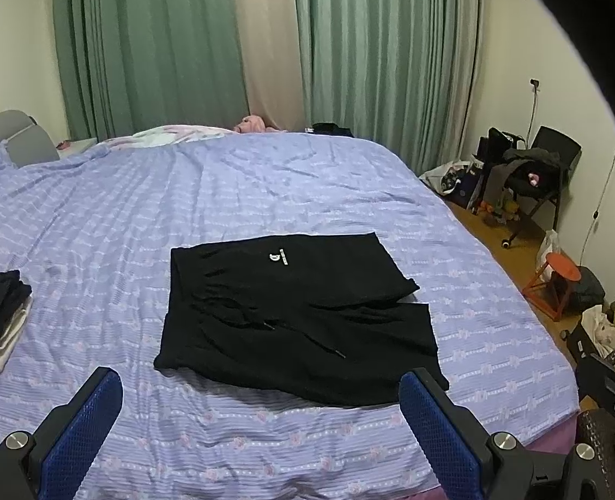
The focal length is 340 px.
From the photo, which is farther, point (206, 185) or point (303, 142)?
point (303, 142)

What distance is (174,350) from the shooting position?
0.536 metres

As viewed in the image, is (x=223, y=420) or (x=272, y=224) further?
(x=272, y=224)

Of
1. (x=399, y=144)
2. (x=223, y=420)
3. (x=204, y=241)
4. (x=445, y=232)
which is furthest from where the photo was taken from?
(x=399, y=144)

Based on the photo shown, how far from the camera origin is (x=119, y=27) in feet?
5.702

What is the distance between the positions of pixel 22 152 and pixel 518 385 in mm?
2104

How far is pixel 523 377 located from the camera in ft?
1.803

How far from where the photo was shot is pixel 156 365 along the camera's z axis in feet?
1.685

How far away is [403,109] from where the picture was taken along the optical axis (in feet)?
8.035

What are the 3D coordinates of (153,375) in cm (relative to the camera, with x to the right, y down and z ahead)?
(-26.1, 21.6, 50.4)

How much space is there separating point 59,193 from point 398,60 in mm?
2370

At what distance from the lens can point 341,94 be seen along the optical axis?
235.1 centimetres

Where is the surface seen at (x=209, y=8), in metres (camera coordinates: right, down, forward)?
(-0.601, -1.696, 1.817)

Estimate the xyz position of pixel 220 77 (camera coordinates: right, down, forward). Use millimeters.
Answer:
(-581, -1254, 2137)

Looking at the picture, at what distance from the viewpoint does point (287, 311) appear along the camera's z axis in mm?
632

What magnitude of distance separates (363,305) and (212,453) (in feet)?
1.318

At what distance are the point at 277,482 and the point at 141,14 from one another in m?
2.635

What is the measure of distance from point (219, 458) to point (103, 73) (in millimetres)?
2534

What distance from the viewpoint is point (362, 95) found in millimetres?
2348

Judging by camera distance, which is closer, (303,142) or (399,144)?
(303,142)

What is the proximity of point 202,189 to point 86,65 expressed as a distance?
1.843 m

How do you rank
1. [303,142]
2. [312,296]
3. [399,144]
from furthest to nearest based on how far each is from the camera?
[399,144]
[303,142]
[312,296]

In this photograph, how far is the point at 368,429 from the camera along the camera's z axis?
465 millimetres
